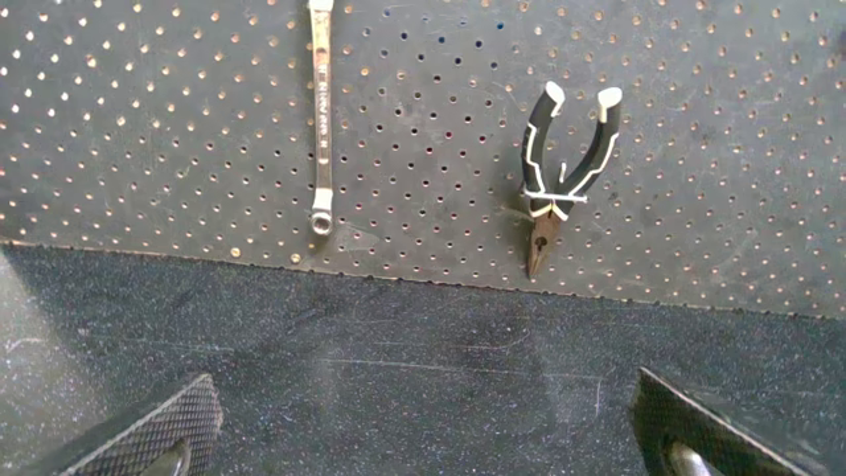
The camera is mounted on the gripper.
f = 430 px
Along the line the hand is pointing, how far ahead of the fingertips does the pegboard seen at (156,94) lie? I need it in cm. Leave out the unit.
24.4

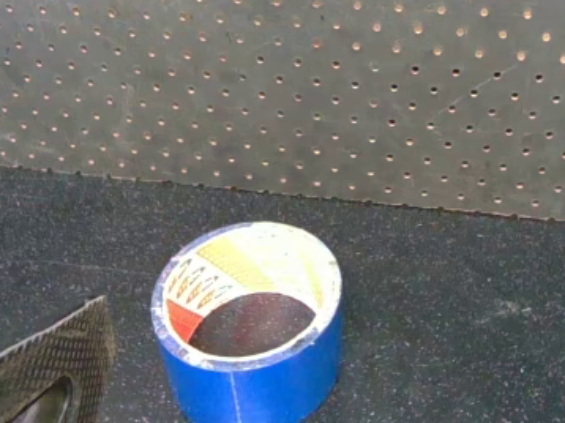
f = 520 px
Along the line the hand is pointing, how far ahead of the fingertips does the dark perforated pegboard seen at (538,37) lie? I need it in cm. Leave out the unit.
23.5

